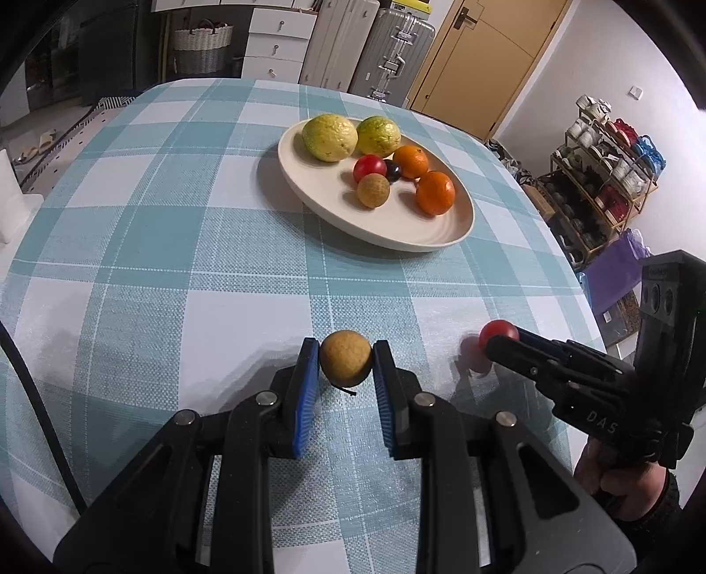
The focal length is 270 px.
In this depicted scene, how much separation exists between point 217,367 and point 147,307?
5.8 cm

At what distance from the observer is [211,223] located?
176 millimetres

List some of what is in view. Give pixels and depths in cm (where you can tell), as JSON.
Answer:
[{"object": "woven basket", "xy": [203, 46]}, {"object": "cream oval plate", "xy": [446, 233], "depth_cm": 23.7}, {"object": "small tan-brown round fruit", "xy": [345, 356], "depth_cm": 11.2}, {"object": "teal-and-white checked cloth", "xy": [176, 264], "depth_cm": 15.0}, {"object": "red fruit", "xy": [497, 331], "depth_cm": 16.9}]

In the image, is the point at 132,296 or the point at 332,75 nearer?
the point at 132,296

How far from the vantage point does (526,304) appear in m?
0.235

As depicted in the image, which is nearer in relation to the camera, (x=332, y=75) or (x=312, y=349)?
(x=312, y=349)

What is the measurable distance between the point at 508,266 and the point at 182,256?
304mm

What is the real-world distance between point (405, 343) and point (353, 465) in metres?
0.084

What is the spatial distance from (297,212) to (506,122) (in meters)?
2.765

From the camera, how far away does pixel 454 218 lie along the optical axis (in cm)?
25.4

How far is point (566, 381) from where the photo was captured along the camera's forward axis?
0.108 m

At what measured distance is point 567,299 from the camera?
0.276 metres

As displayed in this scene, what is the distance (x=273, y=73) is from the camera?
1.215 metres

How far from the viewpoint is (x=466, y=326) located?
0.194 m

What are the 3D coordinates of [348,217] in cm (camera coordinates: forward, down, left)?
(21.4, -4.8, -0.1)

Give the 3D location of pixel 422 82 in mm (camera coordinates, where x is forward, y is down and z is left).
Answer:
(1730, -1580, -617)

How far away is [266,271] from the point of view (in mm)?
169

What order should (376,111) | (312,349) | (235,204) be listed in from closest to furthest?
1. (312,349)
2. (235,204)
3. (376,111)
